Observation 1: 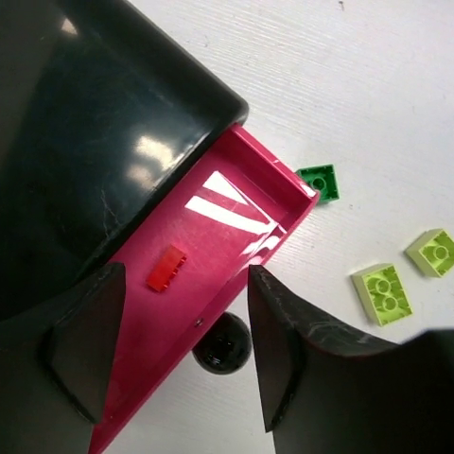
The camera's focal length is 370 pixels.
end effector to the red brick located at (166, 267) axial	2.4 cm
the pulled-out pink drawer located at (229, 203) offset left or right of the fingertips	right by 2.2 cm
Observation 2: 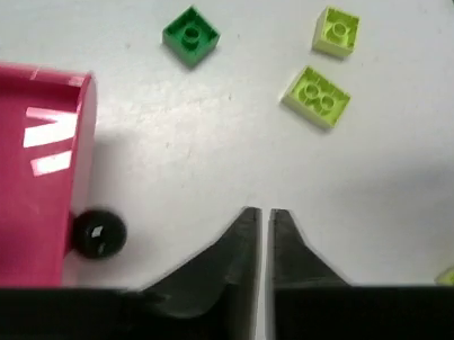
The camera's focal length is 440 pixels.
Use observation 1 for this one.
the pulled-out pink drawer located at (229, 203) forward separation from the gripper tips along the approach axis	5.7 cm
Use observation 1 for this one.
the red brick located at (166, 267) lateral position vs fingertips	left by 1.1 cm
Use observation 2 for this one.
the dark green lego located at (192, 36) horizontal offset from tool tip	left by 6.8 cm
